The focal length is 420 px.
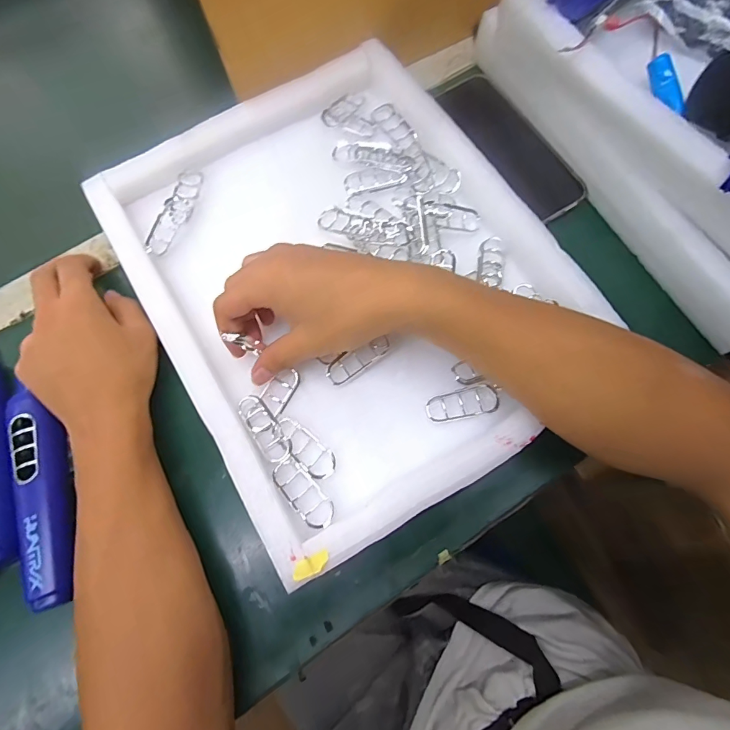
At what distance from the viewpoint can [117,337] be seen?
309mm

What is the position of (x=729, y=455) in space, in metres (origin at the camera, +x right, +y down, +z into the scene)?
(0.202, 0.050, 0.233)

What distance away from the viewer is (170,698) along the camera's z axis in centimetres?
22.4

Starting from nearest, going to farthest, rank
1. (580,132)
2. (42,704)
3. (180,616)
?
(180,616) < (42,704) < (580,132)

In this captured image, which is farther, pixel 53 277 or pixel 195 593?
pixel 53 277

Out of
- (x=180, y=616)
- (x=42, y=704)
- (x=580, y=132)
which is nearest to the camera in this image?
(x=180, y=616)

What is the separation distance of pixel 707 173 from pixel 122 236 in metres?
0.416

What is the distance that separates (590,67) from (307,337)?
0.287 meters

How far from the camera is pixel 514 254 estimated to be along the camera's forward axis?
0.330 meters

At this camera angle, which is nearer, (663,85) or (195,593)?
(195,593)

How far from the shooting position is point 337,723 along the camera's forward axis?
1.344 ft

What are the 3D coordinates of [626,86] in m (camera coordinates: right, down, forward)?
(0.184, -0.196, 0.296)

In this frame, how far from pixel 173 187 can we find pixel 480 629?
0.513 meters

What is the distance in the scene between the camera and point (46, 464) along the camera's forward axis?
30.3 cm

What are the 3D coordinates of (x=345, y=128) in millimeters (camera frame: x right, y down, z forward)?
(-17, -207, 367)

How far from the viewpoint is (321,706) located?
41.2 centimetres

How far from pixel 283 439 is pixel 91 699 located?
0.174 m

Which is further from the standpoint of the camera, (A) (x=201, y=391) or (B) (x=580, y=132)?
(B) (x=580, y=132)

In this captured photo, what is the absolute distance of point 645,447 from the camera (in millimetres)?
242

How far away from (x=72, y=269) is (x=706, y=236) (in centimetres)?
46.7

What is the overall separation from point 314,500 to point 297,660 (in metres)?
0.107

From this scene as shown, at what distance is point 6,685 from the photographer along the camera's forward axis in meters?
0.304

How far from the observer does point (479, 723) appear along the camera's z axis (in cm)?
39.5
